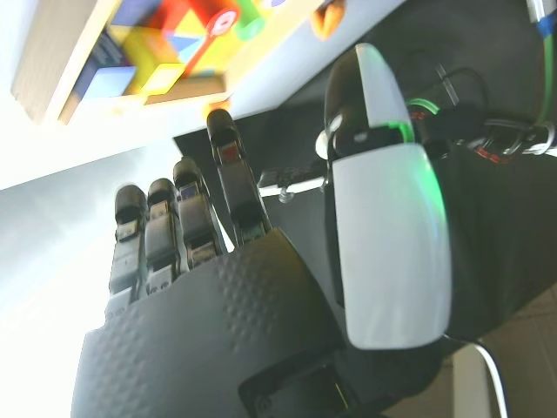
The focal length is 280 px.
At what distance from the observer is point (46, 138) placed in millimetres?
200
